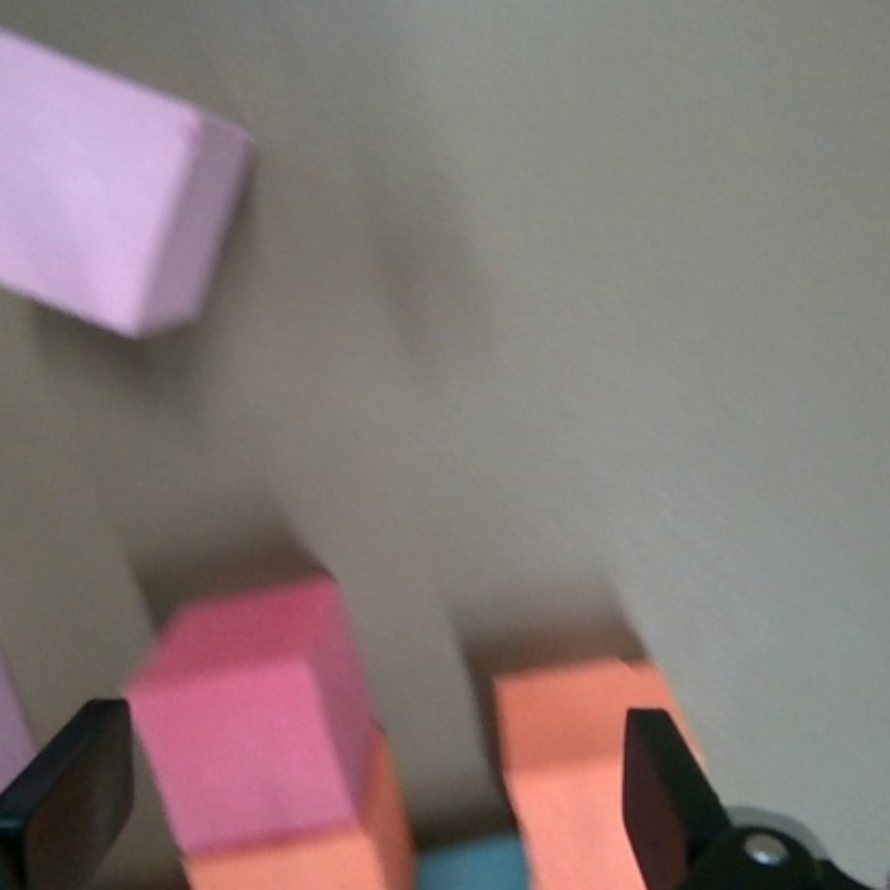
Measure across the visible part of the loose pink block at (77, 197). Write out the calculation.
Actual span: about 6.4 cm
Opposite edges: (37, 300), (124, 79)
Span in pixels = sqrt((124 - 37)^2 + (300 - 79)^2) = 238 px
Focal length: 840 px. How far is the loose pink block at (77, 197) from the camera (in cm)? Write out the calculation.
Distance = focal length * actual span / span in pixels = 840 * 6.4 / 238 = 22.6 cm
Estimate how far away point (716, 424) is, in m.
0.291
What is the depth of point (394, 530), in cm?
30.2
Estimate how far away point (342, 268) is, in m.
0.282
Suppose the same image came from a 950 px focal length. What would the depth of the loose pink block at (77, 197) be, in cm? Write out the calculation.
Distance = focal length * actual span / span in pixels = 950 * 6.4 / 238 = 25.5 cm
